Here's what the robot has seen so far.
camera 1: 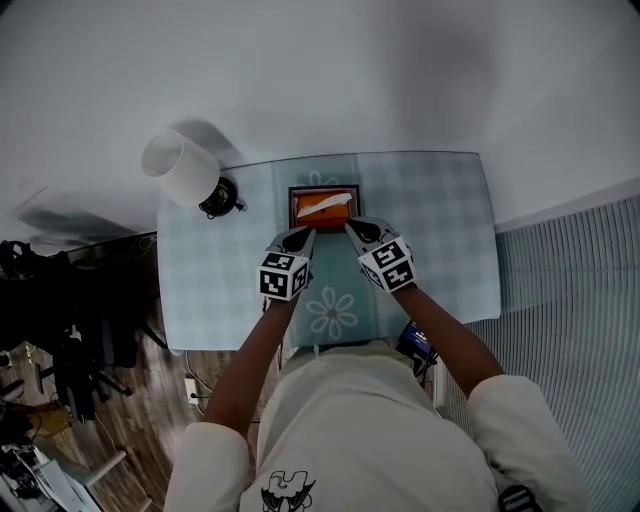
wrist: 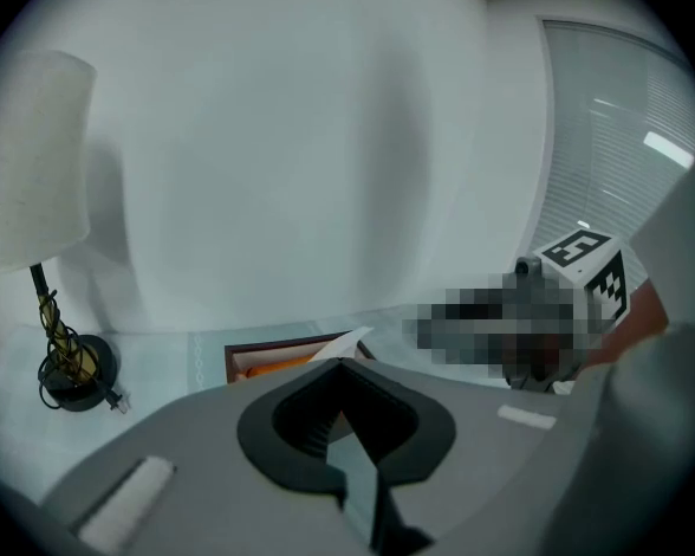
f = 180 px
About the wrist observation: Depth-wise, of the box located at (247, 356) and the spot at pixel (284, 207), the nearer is the box located at (247, 356).
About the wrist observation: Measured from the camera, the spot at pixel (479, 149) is 497 millimetres away.
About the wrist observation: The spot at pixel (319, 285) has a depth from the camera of 413 millimetres.
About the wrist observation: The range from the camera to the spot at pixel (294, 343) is 232 millimetres.
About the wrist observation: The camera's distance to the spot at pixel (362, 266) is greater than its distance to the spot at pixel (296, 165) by 207 millimetres.
